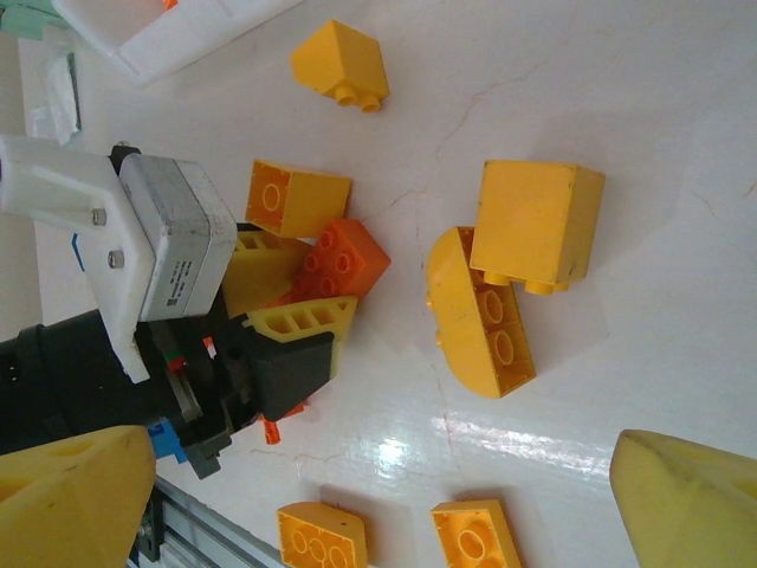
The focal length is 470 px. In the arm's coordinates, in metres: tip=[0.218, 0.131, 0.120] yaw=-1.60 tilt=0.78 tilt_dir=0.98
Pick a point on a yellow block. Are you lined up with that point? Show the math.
Yellow block: pixel (539, 207)
Going straight down, the gripper lands at: (568, 354)
Gap right in the image: about -0.001 m
Gap up in the image: about 0.053 m
Image right, in the arm's axes = (cos(yaw), sin(yaw)) = (cos(-1.60), sin(-1.60)) = (-0.029, -1.000)
Image up, in the arm's axes = (-sin(yaw), cos(yaw)) = (1.000, -0.029)
Move = gap right * image right + gap up * image up = -0.001 * (-0.029, -1.000) + 0.053 * (1.000, -0.029) = (0.053, -0.001) m
Goal = tip + move = (0.218, 0.131) + (0.053, -0.001) = (0.271, 0.130) m
Distance to move = sqrt(0.053^2 + (-0.001)^2) = 0.053 m
Lined up (within 0.02 m)? 0.053 >= 0.02, so no
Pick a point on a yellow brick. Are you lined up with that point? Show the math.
Yellow brick: pixel (340, 64)
Going straight down, the gripper lands at: (568, 354)
Gap right in the image: about -0.091 m
Gap up in the image: about 0.119 m
Image right, in the arm's axes = (cos(yaw), sin(yaw)) = (cos(-1.60), sin(-1.60)) = (-0.029, -1.000)
Image up, in the arm's axes = (-sin(yaw), cos(yaw)) = (1.000, -0.029)
Move = gap right * image right + gap up * image up = -0.091 * (-0.029, -1.000) + 0.119 * (1.000, -0.029) = (0.122, 0.088) m
Goal = tip + move = (0.218, 0.131) + (0.122, 0.088) = (0.340, 0.219) m
Distance to move = sqrt(0.122^2 + 0.088^2) = 0.150 m
Lined up (within 0.02 m)? 0.150 >= 0.02, so no
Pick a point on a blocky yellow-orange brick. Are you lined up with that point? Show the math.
Blocky yellow-orange brick: pixel (292, 201)
Going straight down, the gripper lands at: (568, 354)
Gap right in the image: about -0.116 m
Gap up in the image: about 0.062 m
Image right, in the arm's axes = (cos(yaw), sin(yaw)) = (cos(-1.60), sin(-1.60)) = (-0.029, -1.000)
Image up, in the arm's axes = (-sin(yaw), cos(yaw)) = (1.000, -0.029)
Move = gap right * image right + gap up * image up = -0.116 * (-0.029, -1.000) + 0.062 * (1.000, -0.029) = (0.065, 0.114) m
Goal = tip + move = (0.218, 0.131) + (0.065, 0.114) = (0.283, 0.245) m
Distance to move = sqrt(0.065^2 + 0.114^2) = 0.131 m
Lined up (within 0.02 m)? 0.131 >= 0.02, so no
